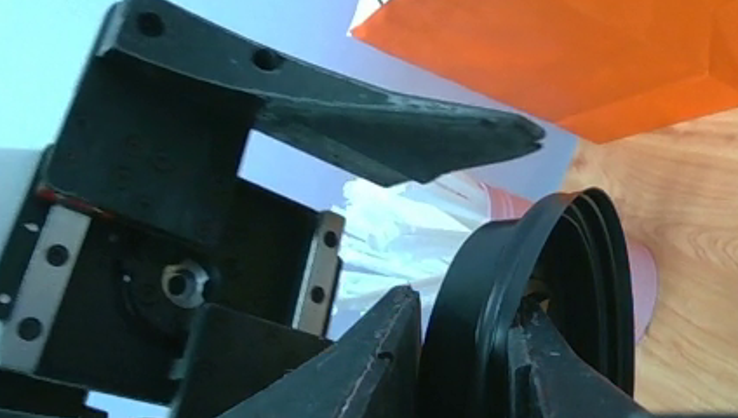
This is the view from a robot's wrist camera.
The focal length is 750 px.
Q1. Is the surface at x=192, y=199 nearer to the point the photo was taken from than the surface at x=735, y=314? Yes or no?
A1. Yes.

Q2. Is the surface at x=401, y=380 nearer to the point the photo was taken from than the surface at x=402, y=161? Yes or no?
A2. Yes.

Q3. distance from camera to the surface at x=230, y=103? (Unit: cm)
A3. 22.9 cm.

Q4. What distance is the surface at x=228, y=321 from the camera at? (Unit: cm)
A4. 22.5 cm.

